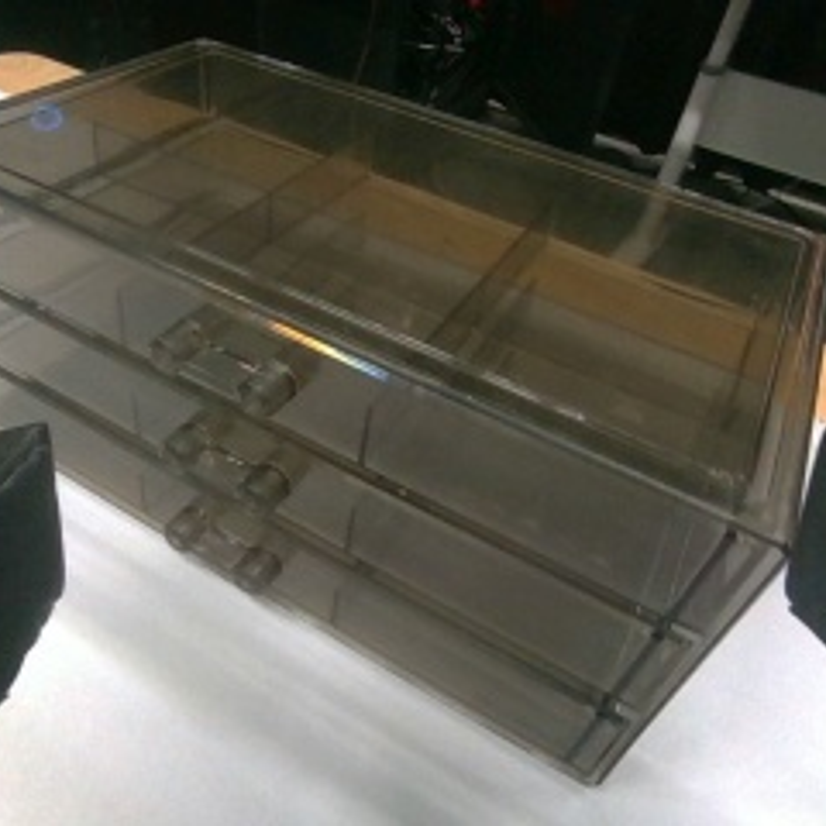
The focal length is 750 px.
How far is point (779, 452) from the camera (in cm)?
14.1
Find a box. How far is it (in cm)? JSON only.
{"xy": [421, 359], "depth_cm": 15.3}
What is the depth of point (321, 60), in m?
1.423
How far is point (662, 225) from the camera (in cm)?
22.3
